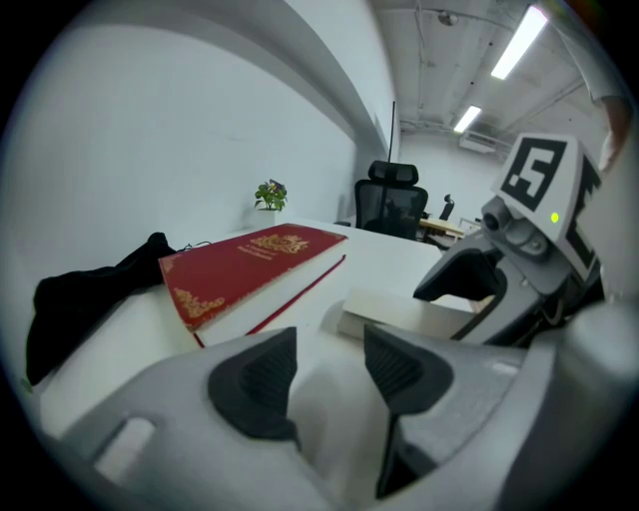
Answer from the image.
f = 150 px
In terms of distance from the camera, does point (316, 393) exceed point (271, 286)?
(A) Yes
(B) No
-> B
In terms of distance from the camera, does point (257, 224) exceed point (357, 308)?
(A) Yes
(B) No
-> A
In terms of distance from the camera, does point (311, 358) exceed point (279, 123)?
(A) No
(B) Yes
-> A
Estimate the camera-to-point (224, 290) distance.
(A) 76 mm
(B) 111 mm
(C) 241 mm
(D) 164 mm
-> B
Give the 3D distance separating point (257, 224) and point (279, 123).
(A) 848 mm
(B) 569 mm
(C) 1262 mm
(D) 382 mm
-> D
